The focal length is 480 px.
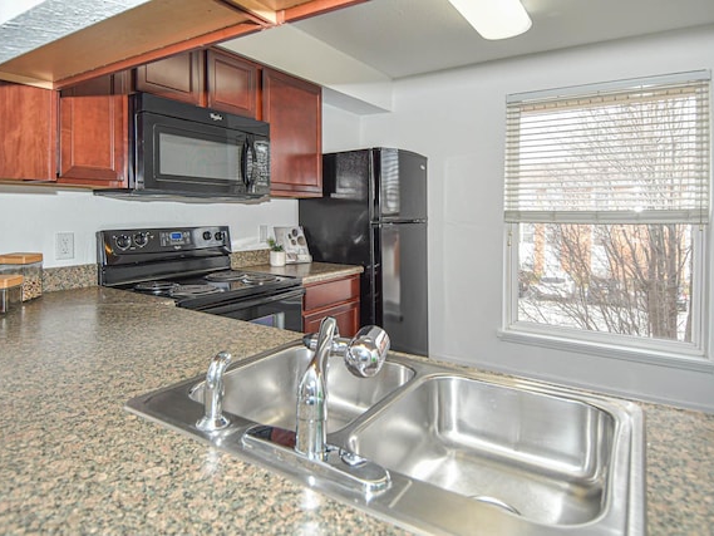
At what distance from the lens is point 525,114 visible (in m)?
3.32

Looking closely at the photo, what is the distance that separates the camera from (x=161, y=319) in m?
1.51

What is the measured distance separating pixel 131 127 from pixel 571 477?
6.42 feet

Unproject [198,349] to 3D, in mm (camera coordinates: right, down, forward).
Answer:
(-385, 198, 1161)

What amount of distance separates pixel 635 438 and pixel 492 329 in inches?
111

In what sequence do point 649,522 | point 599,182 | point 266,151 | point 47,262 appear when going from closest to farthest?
point 649,522 → point 47,262 → point 266,151 → point 599,182

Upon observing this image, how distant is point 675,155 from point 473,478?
2740mm

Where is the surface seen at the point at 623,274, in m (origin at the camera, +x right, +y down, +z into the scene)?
(1.68, 0.04, 3.08)

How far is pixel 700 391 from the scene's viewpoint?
2.86 m

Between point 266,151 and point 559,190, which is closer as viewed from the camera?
point 266,151

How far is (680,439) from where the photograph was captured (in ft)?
2.44

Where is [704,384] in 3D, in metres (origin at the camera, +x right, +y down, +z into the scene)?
(2.02, 0.68, 2.85)

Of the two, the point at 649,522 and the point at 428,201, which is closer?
the point at 649,522

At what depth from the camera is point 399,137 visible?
3.82 meters

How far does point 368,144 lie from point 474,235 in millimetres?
1189

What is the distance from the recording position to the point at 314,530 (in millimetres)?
507

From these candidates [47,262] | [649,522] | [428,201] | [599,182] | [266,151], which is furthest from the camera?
[428,201]

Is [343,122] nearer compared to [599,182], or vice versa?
[599,182]

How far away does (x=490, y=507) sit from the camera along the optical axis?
55 centimetres

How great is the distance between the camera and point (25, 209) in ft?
6.57

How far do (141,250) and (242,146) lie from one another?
73 cm

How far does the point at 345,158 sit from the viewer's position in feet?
10.3

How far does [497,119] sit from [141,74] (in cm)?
236
